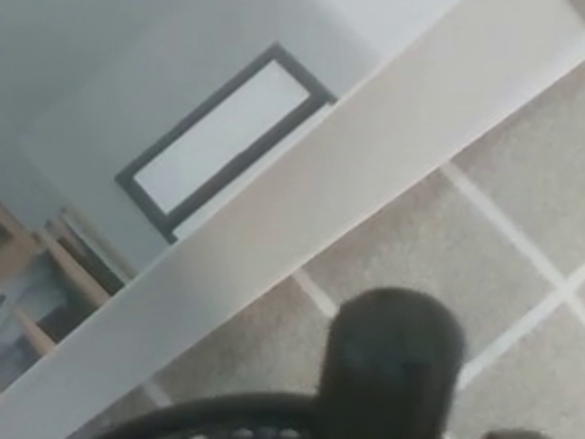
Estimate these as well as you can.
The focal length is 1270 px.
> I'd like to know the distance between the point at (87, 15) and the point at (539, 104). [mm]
98 mm
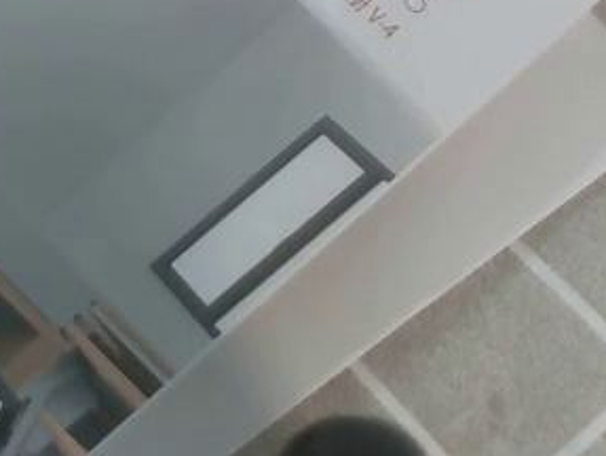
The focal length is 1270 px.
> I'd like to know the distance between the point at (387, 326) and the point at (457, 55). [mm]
52 mm
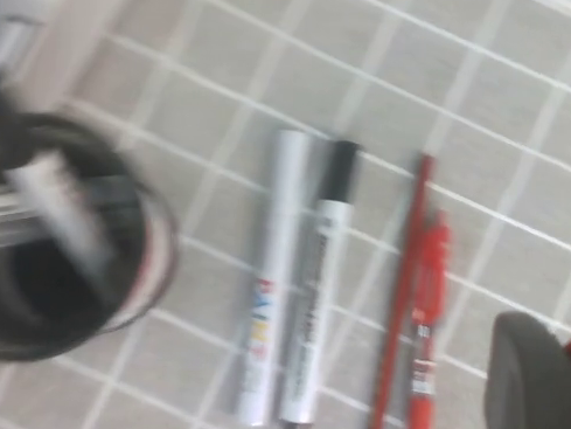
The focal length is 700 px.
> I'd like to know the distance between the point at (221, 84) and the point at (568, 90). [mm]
182 mm
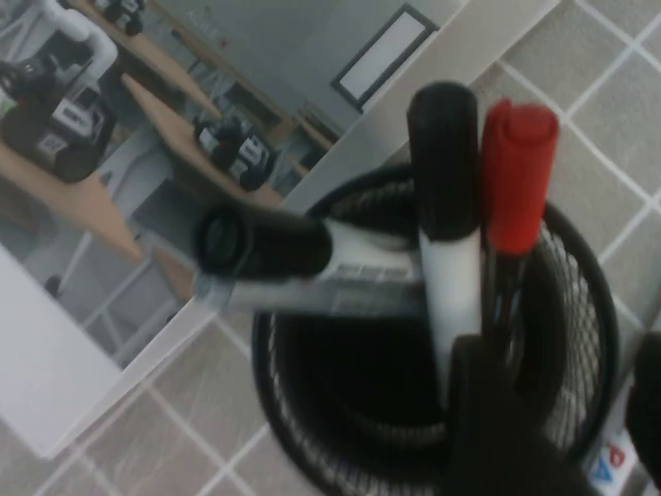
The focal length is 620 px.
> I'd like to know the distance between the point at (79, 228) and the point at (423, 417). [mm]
156 mm
